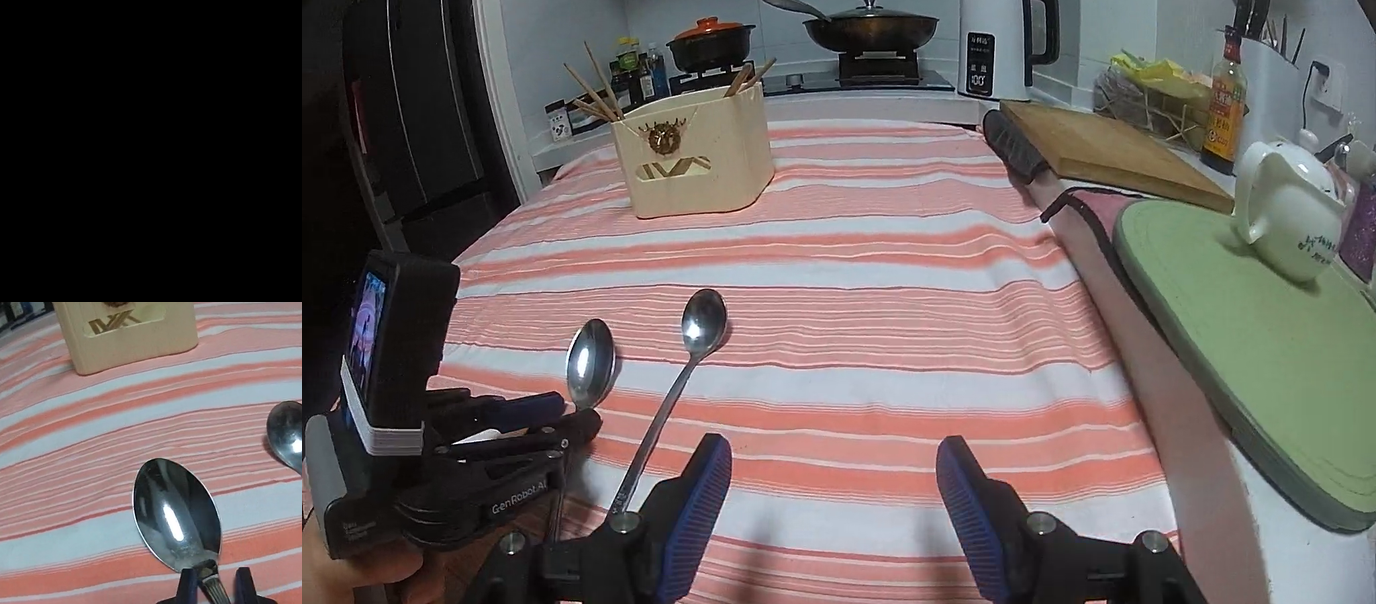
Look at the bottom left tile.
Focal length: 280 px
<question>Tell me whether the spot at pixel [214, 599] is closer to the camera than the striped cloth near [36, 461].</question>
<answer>yes</answer>
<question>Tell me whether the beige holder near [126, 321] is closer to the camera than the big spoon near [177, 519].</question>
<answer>no</answer>
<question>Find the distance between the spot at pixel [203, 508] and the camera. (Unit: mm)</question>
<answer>I'd estimate 134 mm.</answer>
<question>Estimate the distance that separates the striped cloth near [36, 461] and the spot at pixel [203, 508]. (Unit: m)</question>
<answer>Approximately 0.157 m.</answer>
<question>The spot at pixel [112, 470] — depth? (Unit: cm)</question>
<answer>Close to 18.8 cm.</answer>
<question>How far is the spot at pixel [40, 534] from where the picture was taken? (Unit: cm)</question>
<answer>The depth is 16.5 cm.</answer>
